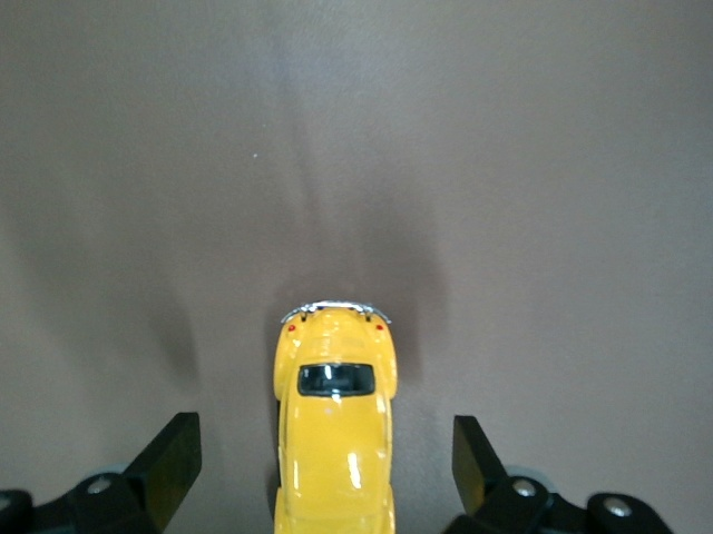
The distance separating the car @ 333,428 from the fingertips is 2.3cm.
